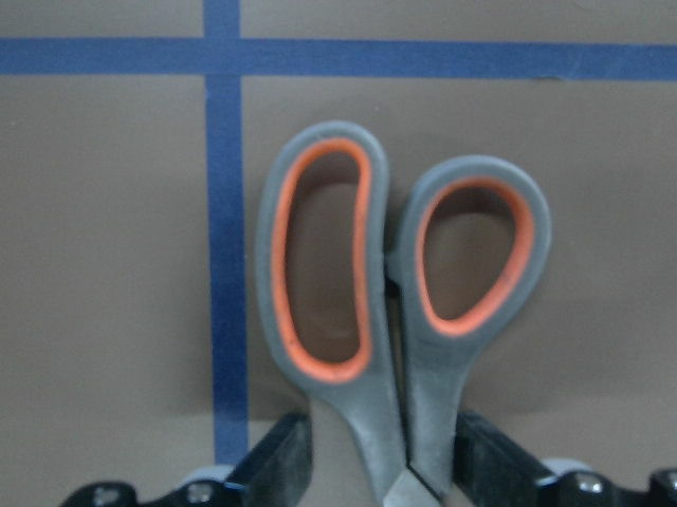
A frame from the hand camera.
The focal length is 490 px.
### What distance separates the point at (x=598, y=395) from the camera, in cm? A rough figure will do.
15cm.

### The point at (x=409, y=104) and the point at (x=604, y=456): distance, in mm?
That's roughly 120mm.

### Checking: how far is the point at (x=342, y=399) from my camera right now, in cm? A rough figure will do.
Depth: 13cm.

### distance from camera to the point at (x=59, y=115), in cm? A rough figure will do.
That's 14cm.

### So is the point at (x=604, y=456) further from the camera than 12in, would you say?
No

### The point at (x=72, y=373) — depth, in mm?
I'd say 143mm.

